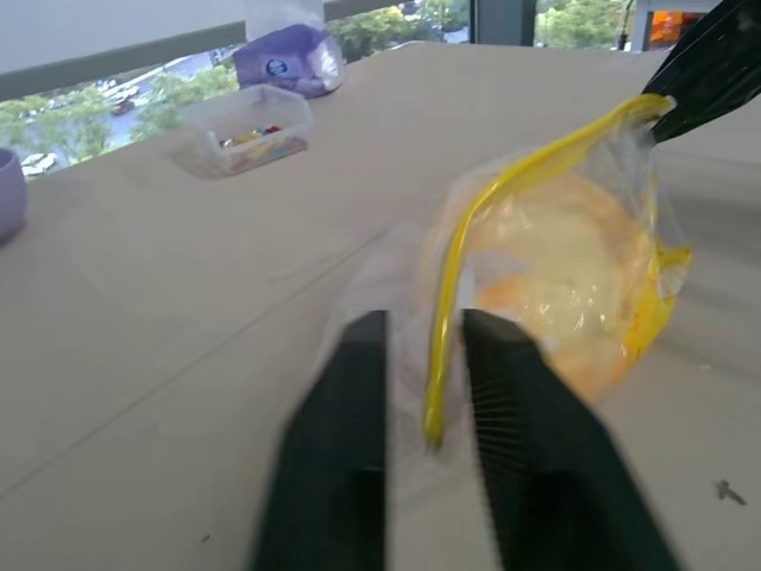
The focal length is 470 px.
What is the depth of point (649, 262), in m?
0.17
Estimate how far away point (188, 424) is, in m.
0.20
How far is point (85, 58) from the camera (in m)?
0.56
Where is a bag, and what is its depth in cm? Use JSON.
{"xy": [291, 52], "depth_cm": 52.5}
